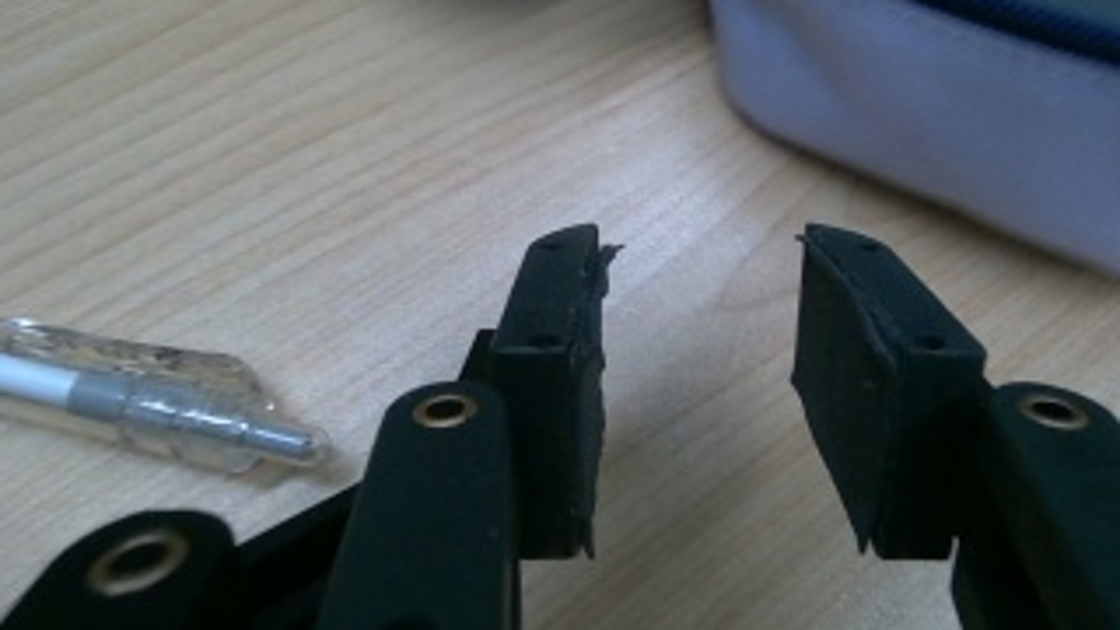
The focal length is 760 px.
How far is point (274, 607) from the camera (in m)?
0.061
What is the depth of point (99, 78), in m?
0.156
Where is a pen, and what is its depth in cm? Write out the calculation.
Position in the image: (110, 393)
Endpoints: (92, 436), (116, 341)
Size in the image = √((116 − 92)² + (436 − 341)²) = 98 px
Actual size ≈ 1.5 cm
Distance = focal length × actual size ÷ size in the image = 760 × 1.5 ÷ 98 = 11.6 cm
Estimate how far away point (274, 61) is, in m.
0.160
